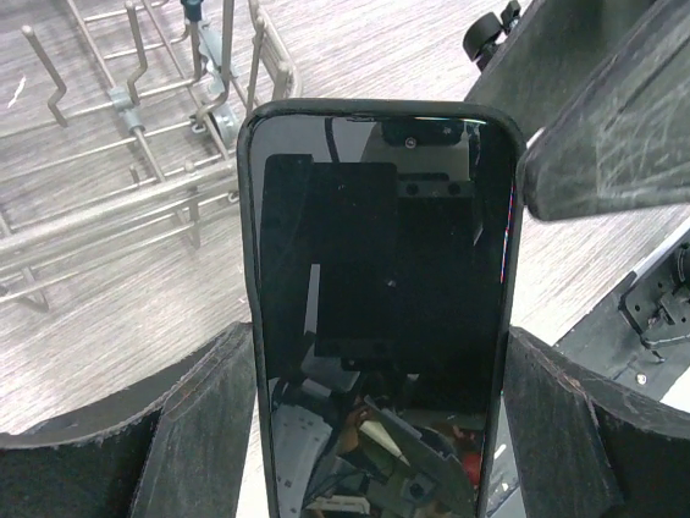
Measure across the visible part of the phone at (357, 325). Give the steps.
Actual size ≈ 7.3 cm
Opposite edges: (252, 323), (506, 329)
Apparent size = √((506 - 252)² + (329 - 323)²) = 254 px
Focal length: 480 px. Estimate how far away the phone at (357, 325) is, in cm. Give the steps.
Distance = focal length · actual size / apparent size = 480 · 7.3 / 254 = 13.8 cm
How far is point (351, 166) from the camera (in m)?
0.124
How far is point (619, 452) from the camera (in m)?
0.071
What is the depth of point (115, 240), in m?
0.314
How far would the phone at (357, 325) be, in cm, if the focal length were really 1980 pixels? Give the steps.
Distance = focal length · actual size / apparent size = 1980 · 7.3 / 254 = 56.9 cm
